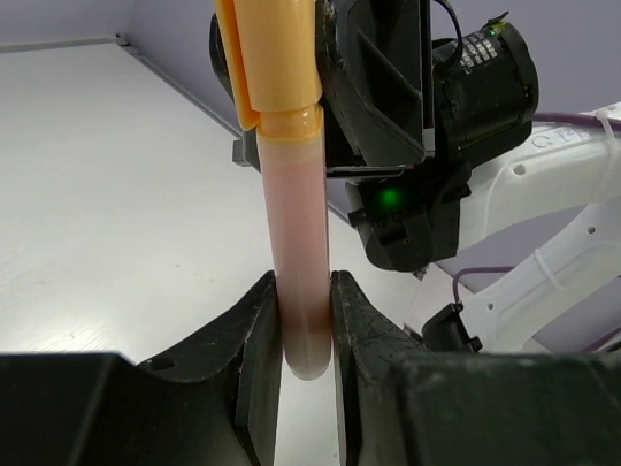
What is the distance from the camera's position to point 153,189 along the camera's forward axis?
60.5cm

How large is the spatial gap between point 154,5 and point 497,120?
787 mm

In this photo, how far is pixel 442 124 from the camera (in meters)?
0.24

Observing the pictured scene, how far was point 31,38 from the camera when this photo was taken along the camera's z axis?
714 mm

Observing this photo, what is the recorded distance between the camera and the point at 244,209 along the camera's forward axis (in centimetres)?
66.5

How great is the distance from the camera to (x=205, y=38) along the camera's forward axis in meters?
0.81

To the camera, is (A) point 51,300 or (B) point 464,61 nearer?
(B) point 464,61

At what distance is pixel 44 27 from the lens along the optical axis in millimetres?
718

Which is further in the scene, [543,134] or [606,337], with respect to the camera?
[606,337]

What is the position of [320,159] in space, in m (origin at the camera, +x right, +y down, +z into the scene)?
(0.002, -0.018, 0.111)

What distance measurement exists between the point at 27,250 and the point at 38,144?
172mm

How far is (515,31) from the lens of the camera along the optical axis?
9.10 inches

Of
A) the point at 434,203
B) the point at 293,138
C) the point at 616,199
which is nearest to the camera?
the point at 293,138

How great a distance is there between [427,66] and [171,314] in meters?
0.40

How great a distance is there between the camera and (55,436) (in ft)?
0.10

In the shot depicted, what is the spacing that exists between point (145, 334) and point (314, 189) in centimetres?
39.9

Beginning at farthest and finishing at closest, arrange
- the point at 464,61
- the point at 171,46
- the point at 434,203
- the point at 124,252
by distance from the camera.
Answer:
the point at 171,46 → the point at 124,252 → the point at 434,203 → the point at 464,61

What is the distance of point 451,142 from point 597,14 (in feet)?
1.57

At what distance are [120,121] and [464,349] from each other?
0.56 meters

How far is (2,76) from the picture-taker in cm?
61.6

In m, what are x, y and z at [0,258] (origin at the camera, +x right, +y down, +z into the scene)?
(-0.298, 0.024, 0.439)

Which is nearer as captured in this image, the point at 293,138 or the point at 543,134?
the point at 293,138

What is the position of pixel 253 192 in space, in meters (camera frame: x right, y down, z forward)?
(-0.088, -0.063, 0.705)
